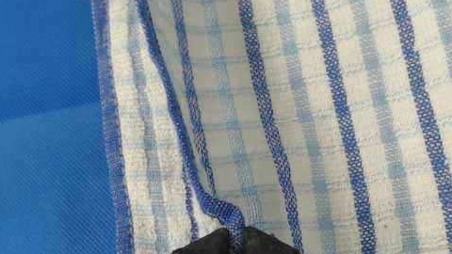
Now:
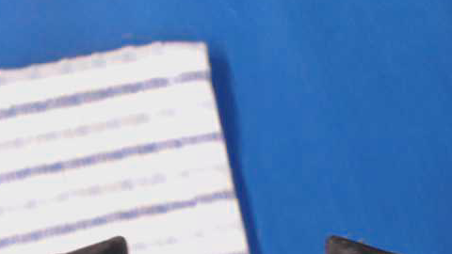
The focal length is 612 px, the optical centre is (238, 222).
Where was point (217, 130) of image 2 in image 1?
out of view
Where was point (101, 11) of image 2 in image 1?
out of view
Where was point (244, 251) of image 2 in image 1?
out of view
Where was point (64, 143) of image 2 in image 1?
out of view
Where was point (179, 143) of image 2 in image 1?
out of view
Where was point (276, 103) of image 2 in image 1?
out of view
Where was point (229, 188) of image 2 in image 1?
out of view
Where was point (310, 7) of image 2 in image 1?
out of view
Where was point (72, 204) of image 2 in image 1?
out of view
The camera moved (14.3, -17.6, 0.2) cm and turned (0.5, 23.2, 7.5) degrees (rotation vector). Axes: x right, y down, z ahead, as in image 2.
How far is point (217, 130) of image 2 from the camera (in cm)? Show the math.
Same point in image 1: out of view, so can't triangulate
Depth by eye ≈ 26.9 cm
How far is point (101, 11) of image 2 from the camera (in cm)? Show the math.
Same point in image 1: out of view, so can't triangulate
Depth by eye ≈ 27.8 cm
